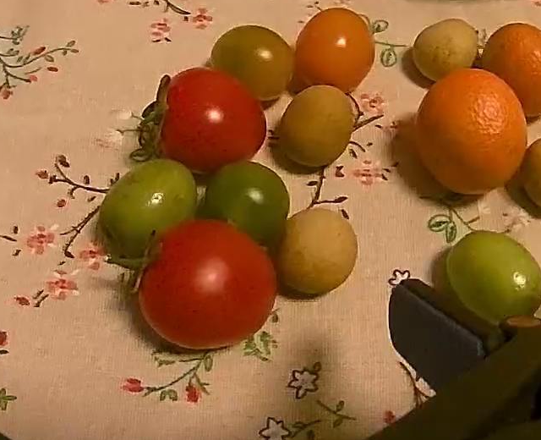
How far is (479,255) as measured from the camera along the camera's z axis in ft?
0.639

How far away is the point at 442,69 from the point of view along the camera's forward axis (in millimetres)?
237

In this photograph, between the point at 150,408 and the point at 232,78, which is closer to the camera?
the point at 150,408

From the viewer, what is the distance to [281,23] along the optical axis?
10.13 inches

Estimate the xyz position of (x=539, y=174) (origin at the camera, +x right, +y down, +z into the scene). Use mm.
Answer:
(96, -13, 209)

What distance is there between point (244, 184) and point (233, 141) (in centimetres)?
1.7

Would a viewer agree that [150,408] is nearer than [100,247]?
Yes

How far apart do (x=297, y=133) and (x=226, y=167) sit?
1.12 inches

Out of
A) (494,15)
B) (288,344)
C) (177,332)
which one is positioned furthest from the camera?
(494,15)

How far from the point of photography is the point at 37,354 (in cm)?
19.2

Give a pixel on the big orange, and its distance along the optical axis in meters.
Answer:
(471, 130), 0.200 meters

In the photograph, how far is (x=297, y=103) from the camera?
8.48 inches

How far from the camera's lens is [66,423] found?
0.183 metres

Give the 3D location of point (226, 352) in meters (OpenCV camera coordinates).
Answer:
(-0.013, 0.042, 0.198)

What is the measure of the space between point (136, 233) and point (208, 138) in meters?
0.039

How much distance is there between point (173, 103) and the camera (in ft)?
0.668

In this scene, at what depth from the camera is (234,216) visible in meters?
0.199

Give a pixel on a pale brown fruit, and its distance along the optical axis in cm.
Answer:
[317,250], 19.3 cm

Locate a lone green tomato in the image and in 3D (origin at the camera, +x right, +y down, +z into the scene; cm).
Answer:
(496, 274), at (7.2, 1.8, 19.0)
